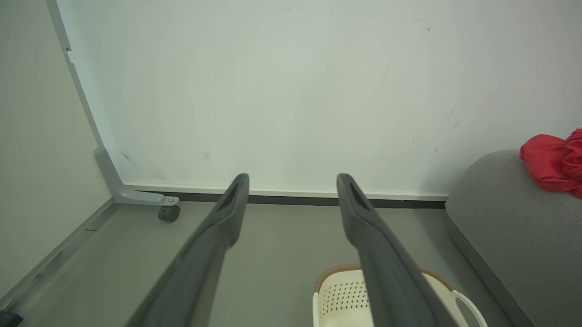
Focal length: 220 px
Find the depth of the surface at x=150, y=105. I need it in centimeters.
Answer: approx. 59.9 centimeters
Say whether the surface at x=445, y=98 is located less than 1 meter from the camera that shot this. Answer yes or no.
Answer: yes
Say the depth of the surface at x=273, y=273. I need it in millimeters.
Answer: approx. 580 millimeters
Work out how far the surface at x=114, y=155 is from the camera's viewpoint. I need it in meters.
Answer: approx. 0.673 meters
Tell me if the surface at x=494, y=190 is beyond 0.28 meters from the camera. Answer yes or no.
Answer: yes
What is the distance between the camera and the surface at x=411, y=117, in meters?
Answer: approx. 0.640 meters
